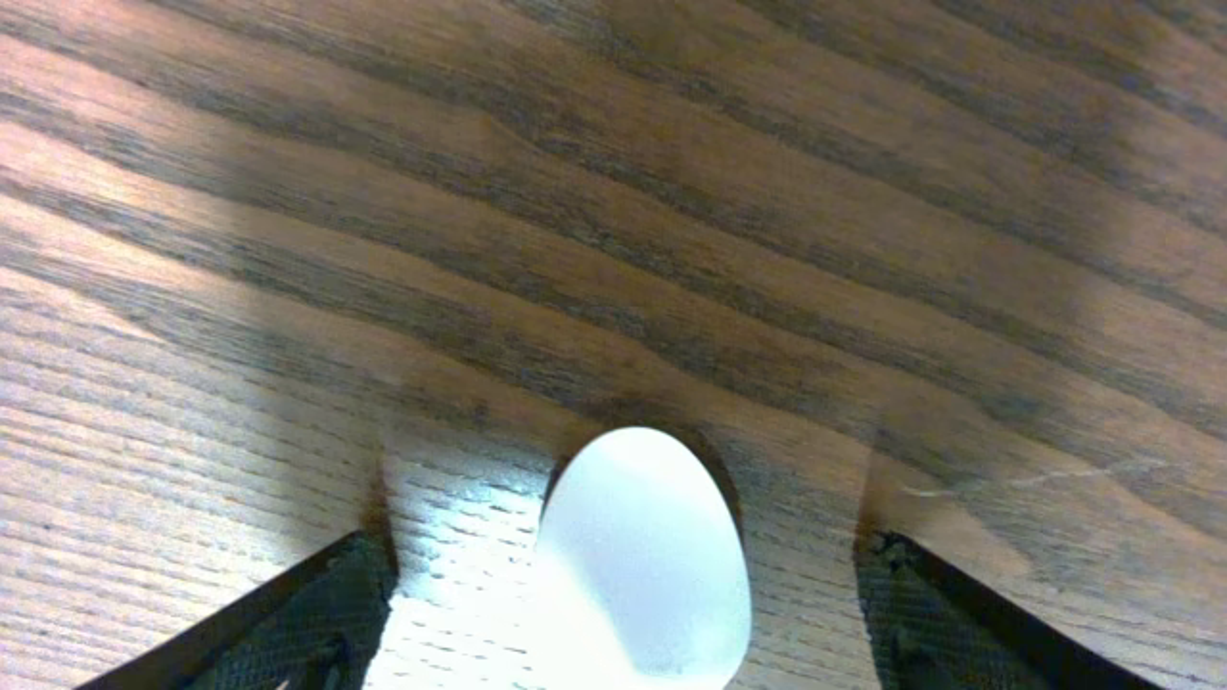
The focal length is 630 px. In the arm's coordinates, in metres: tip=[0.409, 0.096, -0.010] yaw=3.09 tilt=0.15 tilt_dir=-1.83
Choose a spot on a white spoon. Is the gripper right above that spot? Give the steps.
White spoon: pixel (641, 612)
Where the gripper would land: (612, 566)
Gap right in the image ≈ 0.004 m
Gap up in the image ≈ -0.008 m
Image right, in the arm's axes = (cos(yaw), sin(yaw)) = (cos(3.09), sin(3.09)) = (-0.999, 0.052)
Image up, in the arm's axes = (-sin(yaw), cos(yaw)) = (-0.052, -0.999)
Move = gap right × image right + gap up × image up = 0.004 × (-0.999, 0.052) + (-0.008) × (-0.052, -0.999) = (-0.004, 0.008) m
New position = tip + move = (0.409, 0.096) + (-0.004, 0.008) = (0.405, 0.104) m
Length of the move = √((-0.004)² + 0.008²) = 0.009 m
Lined up (within 0.02 m)? 0.009 < 0.02, so yes
